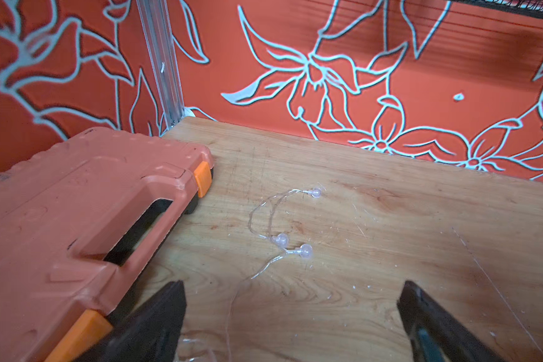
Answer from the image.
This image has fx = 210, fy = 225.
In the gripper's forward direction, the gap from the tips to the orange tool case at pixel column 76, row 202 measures 4.5 inches.
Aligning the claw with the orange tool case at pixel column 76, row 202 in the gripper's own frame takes 8.7 inches left and 1.3 inches down.
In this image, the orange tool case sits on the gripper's left.
